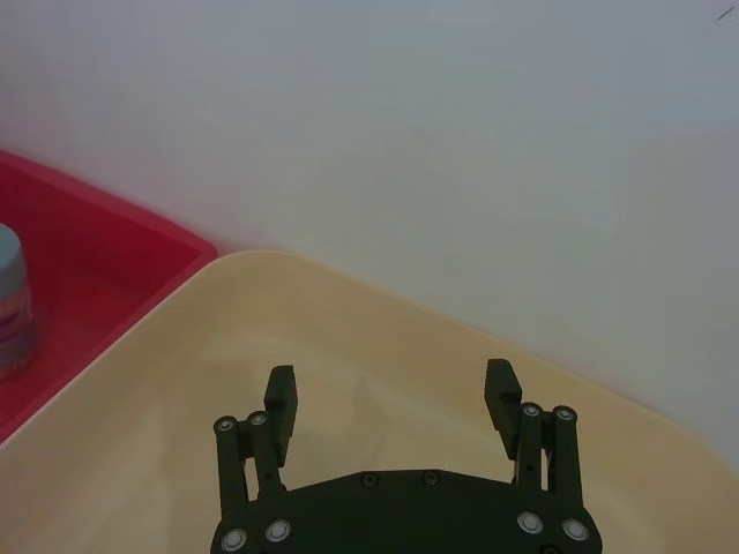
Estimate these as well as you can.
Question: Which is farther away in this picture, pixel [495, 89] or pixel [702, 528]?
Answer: pixel [702, 528]

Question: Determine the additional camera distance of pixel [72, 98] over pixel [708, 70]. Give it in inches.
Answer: about 4.1 inches

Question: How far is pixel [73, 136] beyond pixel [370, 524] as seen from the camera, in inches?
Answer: about 8.3 inches

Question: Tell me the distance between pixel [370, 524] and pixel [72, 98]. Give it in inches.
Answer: about 12.9 inches

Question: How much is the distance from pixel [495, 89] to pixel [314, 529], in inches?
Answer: about 8.1 inches

